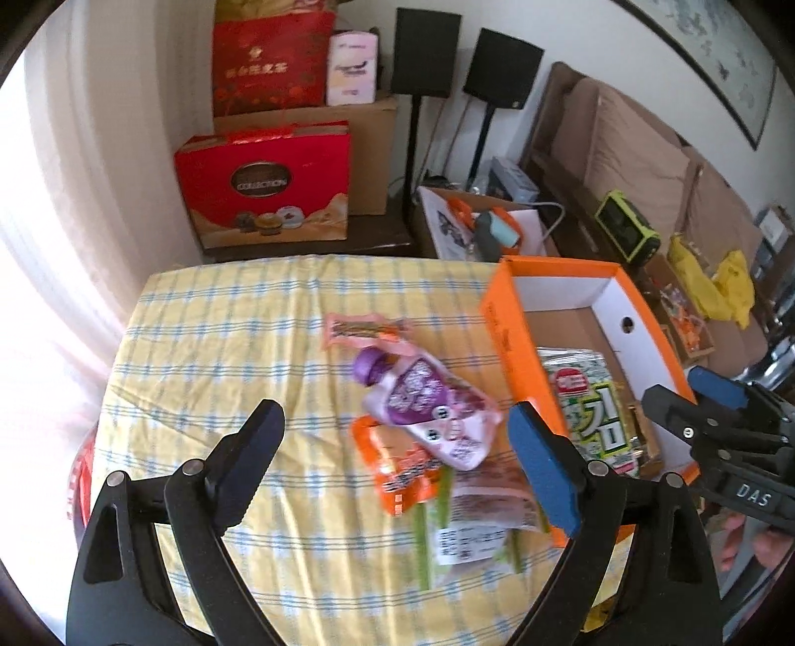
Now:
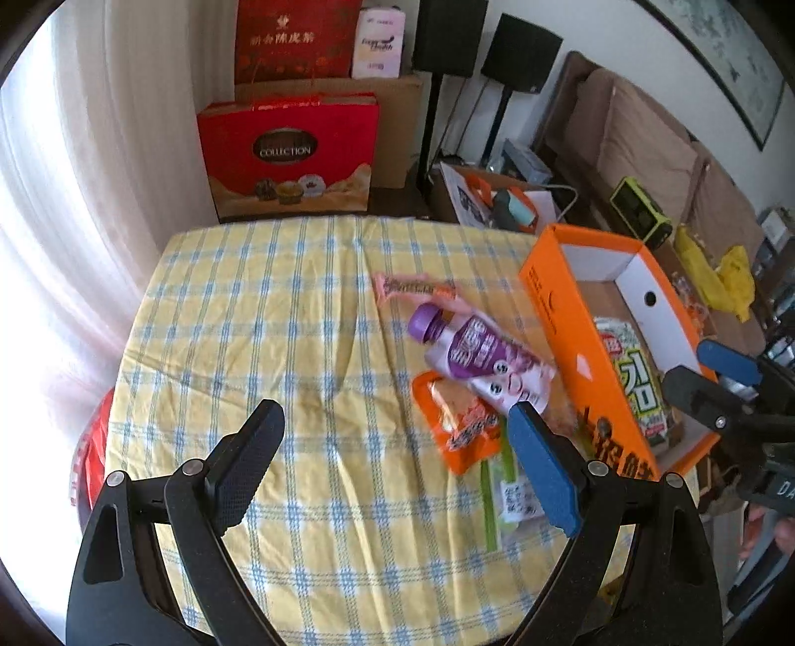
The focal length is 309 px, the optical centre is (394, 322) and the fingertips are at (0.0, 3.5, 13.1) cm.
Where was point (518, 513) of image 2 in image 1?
[452, 556]
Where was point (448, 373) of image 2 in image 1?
[386, 419]
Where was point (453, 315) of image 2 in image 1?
[399, 358]
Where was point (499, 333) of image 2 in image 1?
[445, 376]
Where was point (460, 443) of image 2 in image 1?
[398, 486]
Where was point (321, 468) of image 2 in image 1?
[267, 501]
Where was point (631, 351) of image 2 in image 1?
[598, 386]
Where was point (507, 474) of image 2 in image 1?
[440, 520]
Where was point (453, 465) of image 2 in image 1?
[389, 507]
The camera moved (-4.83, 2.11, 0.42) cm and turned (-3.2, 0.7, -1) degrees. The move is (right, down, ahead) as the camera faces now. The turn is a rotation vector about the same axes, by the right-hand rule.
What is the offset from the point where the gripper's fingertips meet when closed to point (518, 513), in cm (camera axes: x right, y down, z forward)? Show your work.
In image 1: (452, 556)
Lens distortion: too large to triangulate
Depth ≈ 16.5 cm
Right of the camera ≈ 8.3 cm
Down from the camera ≈ 12.7 cm
From the fingertips = (right, down, depth) - fingertips = (8.3, 12.7, 16.5) - (0.0, 3.5, 13.1) = (8.3, 9.2, 3.4) cm
Between the fingers? no
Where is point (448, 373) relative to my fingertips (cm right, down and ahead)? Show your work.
In image 1: (386, 419)
Lens distortion: small
With the camera's turn undone = (386, 419) rotated by (3.2, -0.7, 1) degrees = (381, 400)
Disparity in x = 381 - 448 = -67 px
Pixels from centre = 381 - 394 = -13 px
Depth = (focal length * move right - pixels from centre * move ahead) / disparity = (309 * (-4.83) - (-13) * 0.42) / (-67) = (-1492.47 - (-5.46)) / (-67) = -1487.01 / (-67) = 22.2 cm
Right of the camera ≈ 4.0 cm
Down from the camera ≈ 3.8 cm
From the fingertips = (right, down, depth) - fingertips = (4.0, 3.8, 22.2) - (0.0, 3.5, 13.1) = (4.0, 0.3, 9.1) cm
Between the fingers? no
